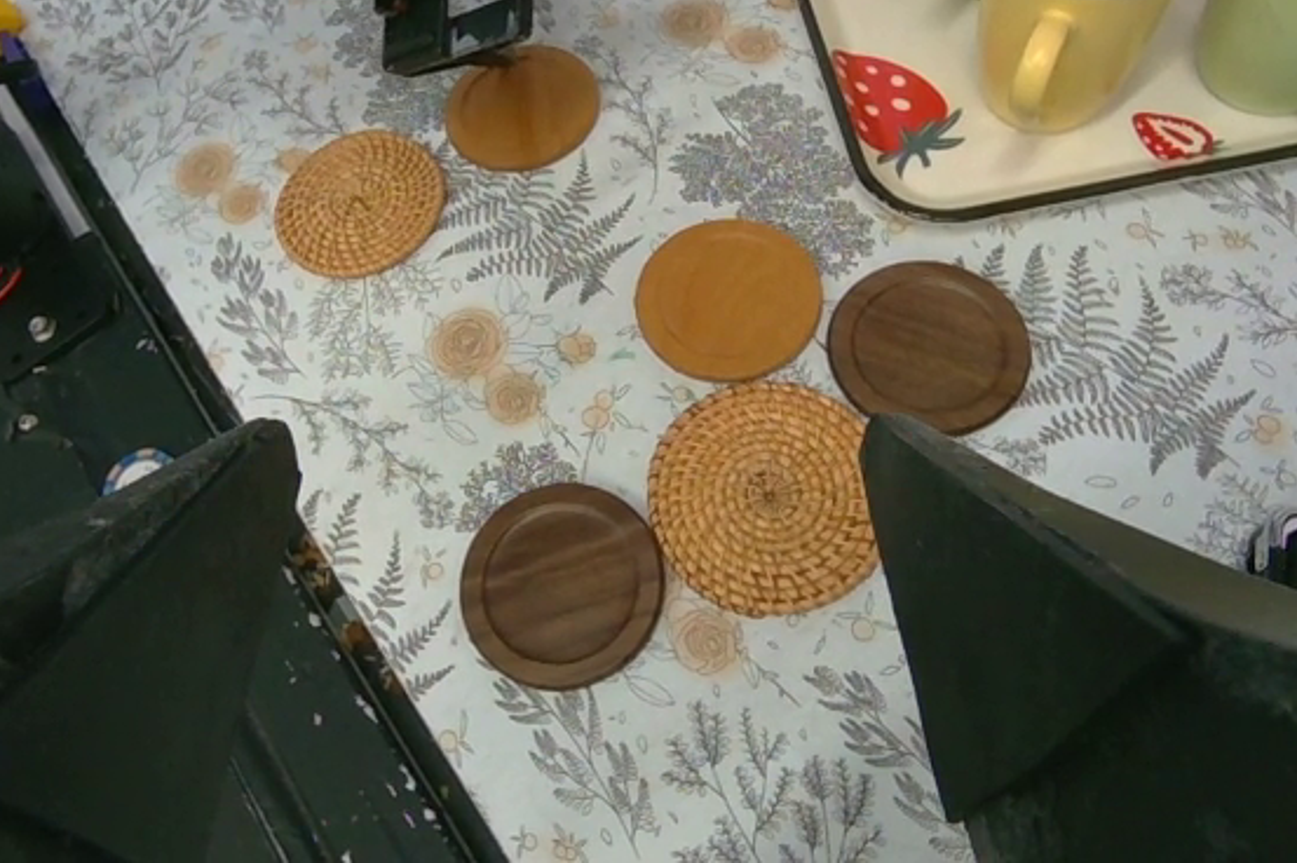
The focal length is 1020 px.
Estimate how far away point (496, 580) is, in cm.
44.8
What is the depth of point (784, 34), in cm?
58.1
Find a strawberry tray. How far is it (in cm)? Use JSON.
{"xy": [944, 160], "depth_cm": 51.6}
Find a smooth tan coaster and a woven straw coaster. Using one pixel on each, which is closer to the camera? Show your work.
Smooth tan coaster: pixel (730, 287), depth: about 50.1 cm
Woven straw coaster: pixel (758, 486), depth: about 44.9 cm
Compare the depths: 44.9 < 50.1
Closer: woven straw coaster
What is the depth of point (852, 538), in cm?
43.1
